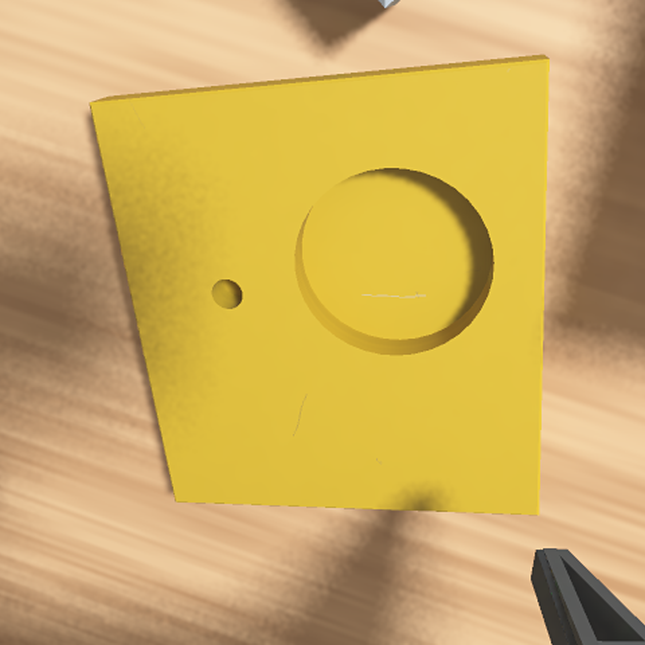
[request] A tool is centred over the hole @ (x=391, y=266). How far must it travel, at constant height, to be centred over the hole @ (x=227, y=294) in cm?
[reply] approximately 3.3 cm
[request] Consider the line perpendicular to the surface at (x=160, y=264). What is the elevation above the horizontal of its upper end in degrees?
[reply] approximately 90 deg
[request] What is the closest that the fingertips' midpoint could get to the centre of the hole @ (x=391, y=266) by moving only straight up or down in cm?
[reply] approximately 3.8 cm
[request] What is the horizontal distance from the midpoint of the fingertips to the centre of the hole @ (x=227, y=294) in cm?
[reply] approximately 3.2 cm
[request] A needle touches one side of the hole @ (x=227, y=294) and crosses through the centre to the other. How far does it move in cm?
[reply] approximately 0.6 cm
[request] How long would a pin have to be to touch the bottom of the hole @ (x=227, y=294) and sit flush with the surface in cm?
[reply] approximately 0.7 cm
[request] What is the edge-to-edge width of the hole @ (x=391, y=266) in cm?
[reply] approximately 3.7 cm
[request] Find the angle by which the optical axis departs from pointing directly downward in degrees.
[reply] approximately 26 deg
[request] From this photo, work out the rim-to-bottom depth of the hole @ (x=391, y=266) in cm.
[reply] approximately 0.7 cm
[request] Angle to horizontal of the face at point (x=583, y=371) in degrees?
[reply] approximately 0 deg
